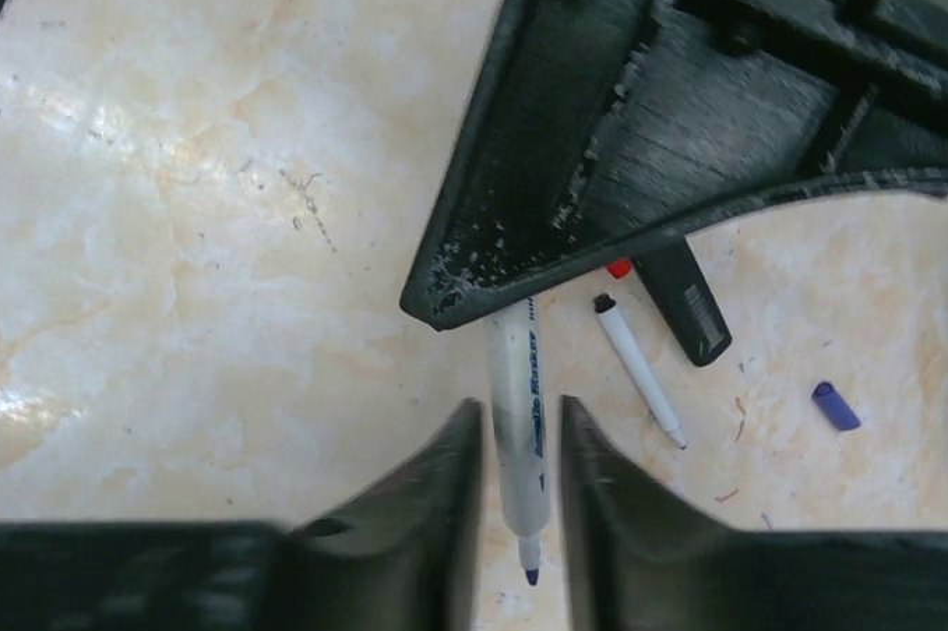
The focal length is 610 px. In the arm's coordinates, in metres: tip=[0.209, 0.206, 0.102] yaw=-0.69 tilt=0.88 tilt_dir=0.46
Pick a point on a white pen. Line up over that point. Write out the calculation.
White pen: pixel (606, 307)
Spot straight below the gripper: (523, 415)
Error right in the picture ≈ 0.079 m
Error up in the picture ≈ 0.021 m
Picture right, in the arm's axes = (cos(yaw), sin(yaw)) = (cos(-0.69), sin(-0.69)) = (0.771, -0.637)
Picture up, in the arm's axes = (-sin(yaw), cos(yaw)) = (0.637, 0.771)
Move = error right * picture right + error up * picture up = 0.079 * (0.771, -0.637) + 0.021 * (0.637, 0.771) = (0.074, -0.034) m
New position = tip + move = (0.209, 0.206) + (0.074, -0.034) = (0.283, 0.172) m
Distance to move = sqrt(0.074^2 + (-0.034)^2) = 0.081 m
Lined up to begin with (within 0.02 m)? 0.081 >= 0.02, so no
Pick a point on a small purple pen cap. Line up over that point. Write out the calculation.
Small purple pen cap: pixel (837, 411)
Spot straight below the gripper: (523, 415)
Error right in the picture ≈ 0.224 m
Error up in the picture ≈ -0.037 m
Picture right, in the arm's axes = (cos(yaw), sin(yaw)) = (cos(-0.69), sin(-0.69)) = (0.771, -0.637)
Picture up, in the arm's axes = (-sin(yaw), cos(yaw)) = (0.637, 0.771)
Move = error right * picture right + error up * picture up = 0.224 * (0.771, -0.637) + (-0.037) * (0.637, 0.771) = (0.149, -0.171) m
New position = tip + move = (0.209, 0.206) + (0.149, -0.171) = (0.358, 0.035) m
Distance to move = sqrt(0.149^2 + (-0.171)^2) = 0.227 m
Lined up to begin with (within 0.02 m)? 0.227 >= 0.02, so no
